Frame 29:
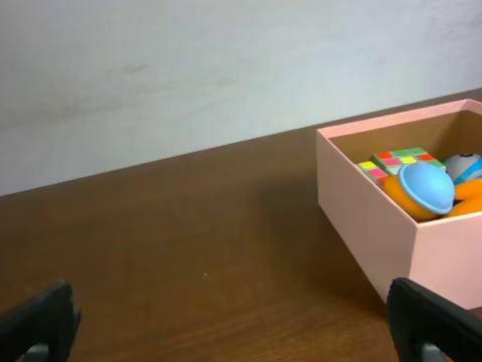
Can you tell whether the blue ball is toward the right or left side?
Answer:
right
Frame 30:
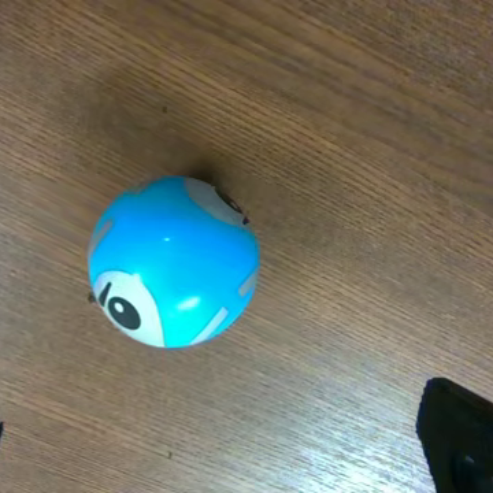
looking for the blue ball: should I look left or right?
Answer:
left
